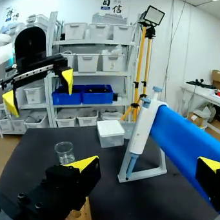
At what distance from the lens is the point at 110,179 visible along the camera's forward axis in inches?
15.83

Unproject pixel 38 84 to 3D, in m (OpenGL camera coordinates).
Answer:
(-1.207, 0.397, -2.019)

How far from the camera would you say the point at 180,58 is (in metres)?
2.298

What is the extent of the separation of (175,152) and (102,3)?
2.519 metres

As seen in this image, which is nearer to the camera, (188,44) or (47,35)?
(47,35)

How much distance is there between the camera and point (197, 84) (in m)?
1.857

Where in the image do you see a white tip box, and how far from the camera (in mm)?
[111,133], 555 mm

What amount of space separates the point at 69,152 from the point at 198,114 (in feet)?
8.548

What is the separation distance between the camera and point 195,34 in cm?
213.3

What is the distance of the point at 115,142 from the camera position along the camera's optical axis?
56.8 cm

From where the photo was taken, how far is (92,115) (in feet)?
7.184

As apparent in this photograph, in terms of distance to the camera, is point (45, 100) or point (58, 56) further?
point (45, 100)

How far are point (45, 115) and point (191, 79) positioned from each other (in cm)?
289.2

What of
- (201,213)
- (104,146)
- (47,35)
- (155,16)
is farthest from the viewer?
(47,35)

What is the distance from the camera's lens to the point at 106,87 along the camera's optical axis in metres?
2.239

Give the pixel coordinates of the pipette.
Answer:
[142,125]

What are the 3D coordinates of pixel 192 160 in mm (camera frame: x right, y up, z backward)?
(104, -69, -146)

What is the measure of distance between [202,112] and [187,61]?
1.133 metres

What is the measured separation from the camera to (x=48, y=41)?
1519mm
